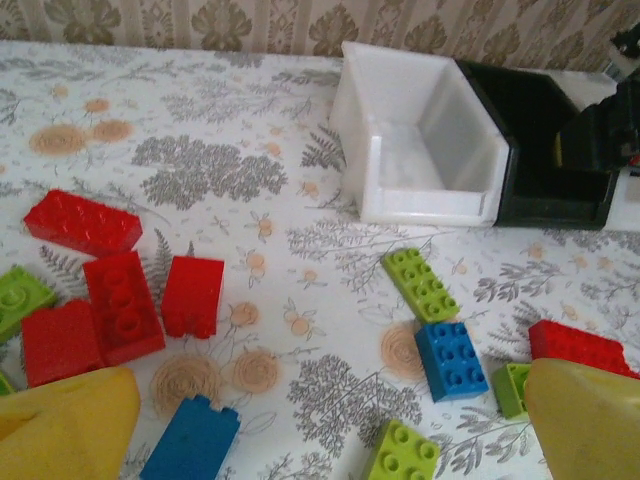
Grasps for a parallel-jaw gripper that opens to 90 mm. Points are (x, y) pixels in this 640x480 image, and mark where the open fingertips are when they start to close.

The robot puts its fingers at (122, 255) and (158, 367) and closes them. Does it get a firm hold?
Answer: Yes

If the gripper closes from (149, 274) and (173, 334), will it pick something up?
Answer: No

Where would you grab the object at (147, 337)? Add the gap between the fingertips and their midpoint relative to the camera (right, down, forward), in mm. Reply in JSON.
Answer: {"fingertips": [[151, 250], [172, 365]], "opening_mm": 85, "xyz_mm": [-104, 40, 248]}

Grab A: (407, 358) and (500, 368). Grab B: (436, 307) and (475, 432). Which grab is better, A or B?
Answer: B

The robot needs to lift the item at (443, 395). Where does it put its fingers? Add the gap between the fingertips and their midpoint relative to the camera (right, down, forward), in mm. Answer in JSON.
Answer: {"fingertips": [[439, 413], [448, 321]], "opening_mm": 69, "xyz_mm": [84, 85, 268]}

